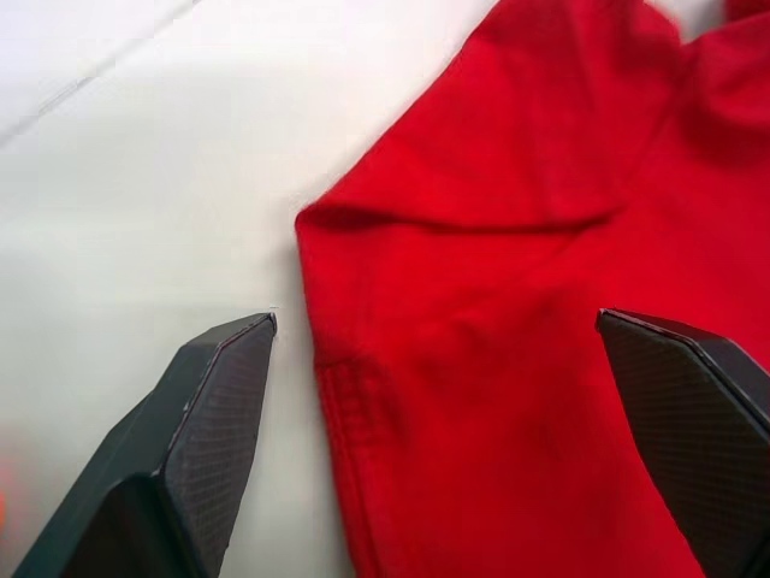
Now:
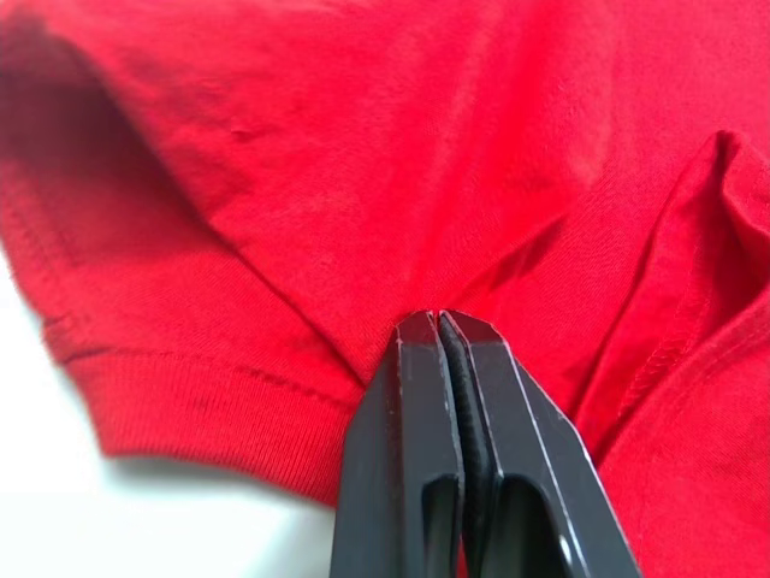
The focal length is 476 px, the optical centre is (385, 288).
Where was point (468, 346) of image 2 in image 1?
moved
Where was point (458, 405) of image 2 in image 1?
on the gripper
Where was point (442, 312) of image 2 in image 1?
moved
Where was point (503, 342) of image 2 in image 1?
moved
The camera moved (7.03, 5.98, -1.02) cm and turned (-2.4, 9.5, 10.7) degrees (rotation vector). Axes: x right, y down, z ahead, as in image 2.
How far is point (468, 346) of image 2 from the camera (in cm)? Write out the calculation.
In image 1: it moved, so can't triangulate
Depth by eye ~ 7.4 cm
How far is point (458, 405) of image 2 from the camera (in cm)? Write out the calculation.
In image 1: it moves with the camera, so can't triangulate
Depth by eye ~ 6.7 cm
